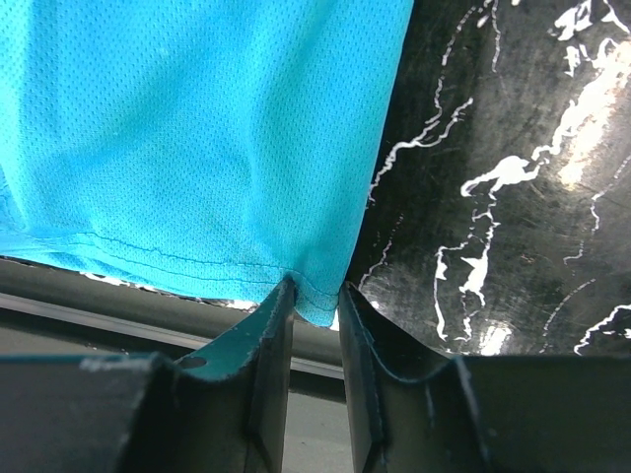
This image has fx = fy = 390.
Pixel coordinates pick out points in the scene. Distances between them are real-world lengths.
dist the spot at column 73, row 77 to the spot at column 293, row 270? My estimate is 0.090 m.
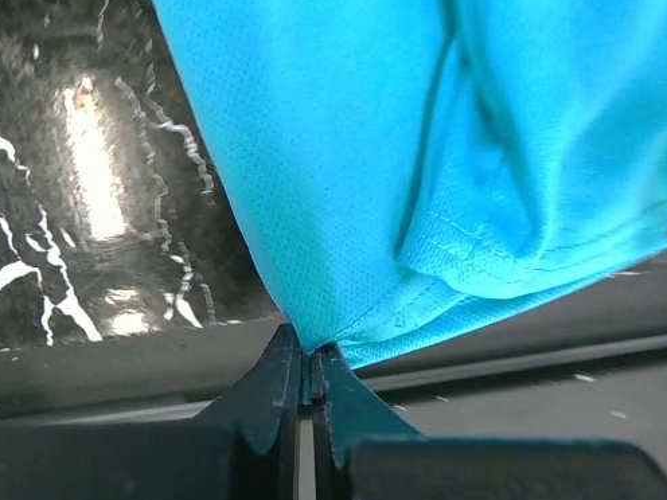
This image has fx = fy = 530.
dist the spot at column 254, row 218 to the spot at column 648, row 133? My estimate is 0.128 m.
